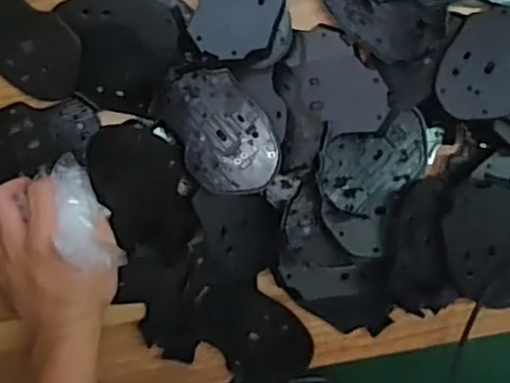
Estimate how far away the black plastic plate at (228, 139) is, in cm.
54.0
